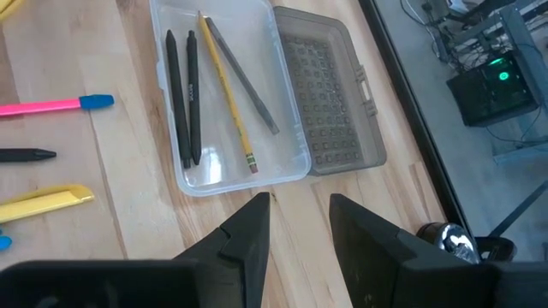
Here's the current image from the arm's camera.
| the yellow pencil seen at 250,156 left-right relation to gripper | left |
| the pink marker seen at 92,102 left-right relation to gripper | left |
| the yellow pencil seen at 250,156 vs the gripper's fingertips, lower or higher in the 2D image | higher |
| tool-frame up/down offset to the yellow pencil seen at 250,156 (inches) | 1.8 down |
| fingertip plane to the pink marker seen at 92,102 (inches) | 5.2 |
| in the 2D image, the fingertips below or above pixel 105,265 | above |
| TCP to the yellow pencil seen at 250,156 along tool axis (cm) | 17.0 |
